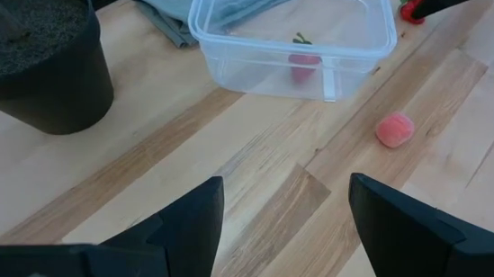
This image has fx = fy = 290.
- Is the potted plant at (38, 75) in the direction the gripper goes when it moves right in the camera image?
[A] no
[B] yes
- [A]
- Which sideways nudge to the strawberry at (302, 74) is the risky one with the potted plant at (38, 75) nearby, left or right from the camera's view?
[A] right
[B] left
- [B]
